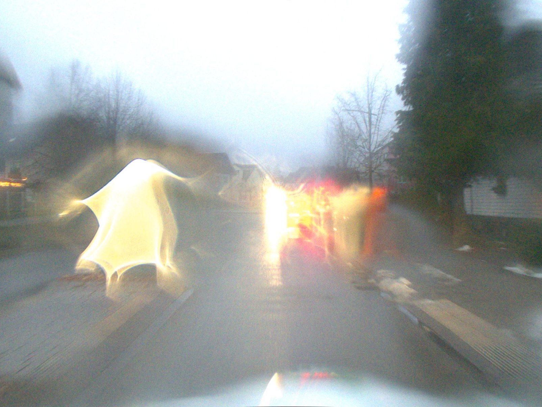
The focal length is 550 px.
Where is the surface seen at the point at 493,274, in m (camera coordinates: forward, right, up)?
(10.96, 4.50, -1.37)

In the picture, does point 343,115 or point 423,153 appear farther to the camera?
point 343,115

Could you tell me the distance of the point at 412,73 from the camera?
1705 cm

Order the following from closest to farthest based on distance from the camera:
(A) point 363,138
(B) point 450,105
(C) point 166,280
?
1. (C) point 166,280
2. (B) point 450,105
3. (A) point 363,138

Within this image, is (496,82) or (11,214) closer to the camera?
(496,82)

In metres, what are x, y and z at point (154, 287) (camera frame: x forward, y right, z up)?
(8.98, -1.89, -1.30)

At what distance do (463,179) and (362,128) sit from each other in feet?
11.8

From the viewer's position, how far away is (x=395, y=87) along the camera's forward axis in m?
17.4

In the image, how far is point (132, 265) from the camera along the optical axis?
10026 millimetres

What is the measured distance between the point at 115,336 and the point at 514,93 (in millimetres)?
13238

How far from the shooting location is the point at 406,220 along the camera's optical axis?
25567 millimetres

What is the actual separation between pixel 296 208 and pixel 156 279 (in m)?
17.6

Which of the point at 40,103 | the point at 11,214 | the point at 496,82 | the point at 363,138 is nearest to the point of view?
the point at 496,82

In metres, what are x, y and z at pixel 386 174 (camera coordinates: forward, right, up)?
(17.20, 3.66, 0.88)

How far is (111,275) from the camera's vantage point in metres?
9.82

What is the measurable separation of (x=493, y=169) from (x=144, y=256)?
10688mm

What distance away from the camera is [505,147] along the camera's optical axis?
13925mm

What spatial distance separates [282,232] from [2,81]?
17.9m

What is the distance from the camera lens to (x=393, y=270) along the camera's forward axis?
11745mm

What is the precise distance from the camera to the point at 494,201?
22.2 metres

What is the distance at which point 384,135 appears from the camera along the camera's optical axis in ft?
58.0

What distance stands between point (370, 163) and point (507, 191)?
6528 millimetres

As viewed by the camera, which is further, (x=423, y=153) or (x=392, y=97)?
(x=392, y=97)
